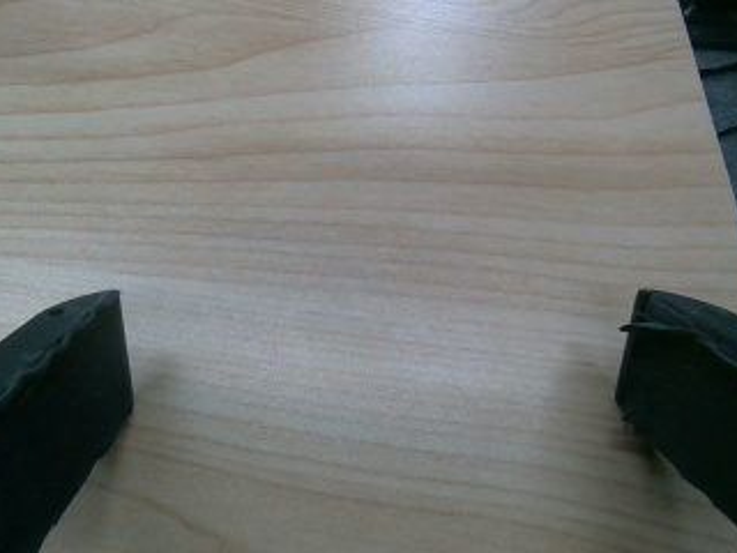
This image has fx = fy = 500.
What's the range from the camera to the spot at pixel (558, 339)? 104 millimeters.
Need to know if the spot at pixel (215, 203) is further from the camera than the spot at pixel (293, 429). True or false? True.
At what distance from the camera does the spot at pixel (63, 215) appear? 110 millimeters.
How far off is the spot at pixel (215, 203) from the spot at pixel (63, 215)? 35 millimeters.
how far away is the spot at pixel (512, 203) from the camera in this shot 118 millimeters.
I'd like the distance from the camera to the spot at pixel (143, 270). 105 millimeters.
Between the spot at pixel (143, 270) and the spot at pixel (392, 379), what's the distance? 58 millimeters.
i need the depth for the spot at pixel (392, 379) 98 millimeters.
